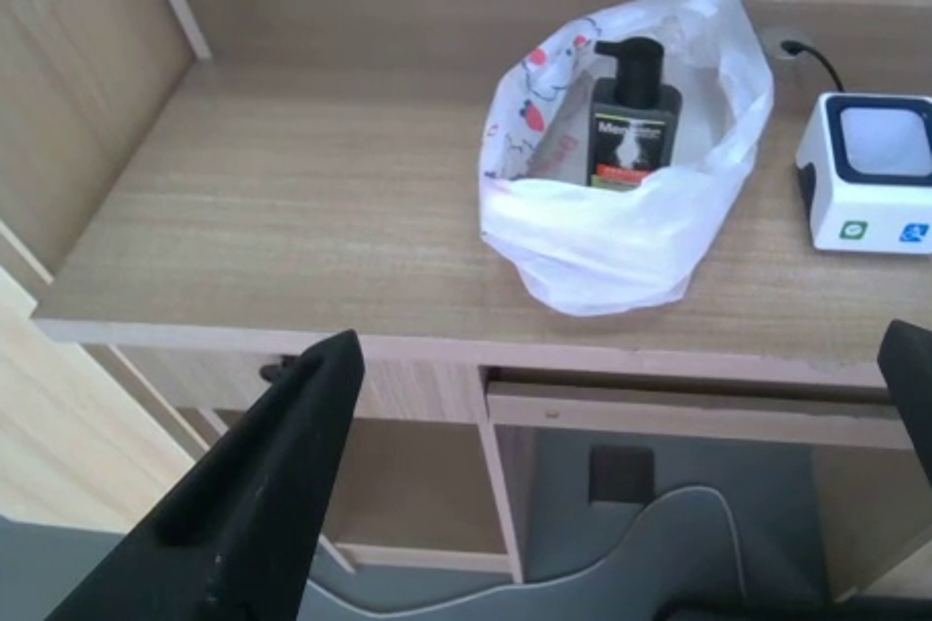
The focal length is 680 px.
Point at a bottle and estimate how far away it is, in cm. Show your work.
Pixel: (634, 102)
Endpoints: (592, 110), (677, 117)
Apparent size = √((677 - 592)² + (117 - 110)²) = 85 px
Real size ≈ 5.7 cm
Depth = focal length · real size / apparent size = 680 · 5.7 / 85 = 45.6 cm
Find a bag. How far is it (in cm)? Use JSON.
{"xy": [604, 246], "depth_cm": 43.0}
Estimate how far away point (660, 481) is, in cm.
116.5
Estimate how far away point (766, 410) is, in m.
0.54
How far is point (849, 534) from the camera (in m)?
0.99
